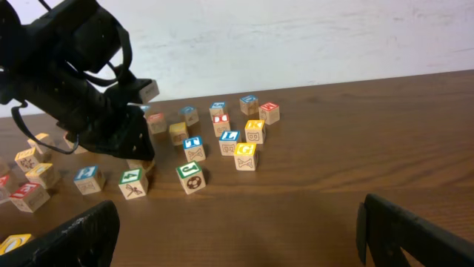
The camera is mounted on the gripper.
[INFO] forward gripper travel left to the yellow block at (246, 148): 24.1 centimetres
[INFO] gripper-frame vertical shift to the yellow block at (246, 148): 9.8 centimetres down
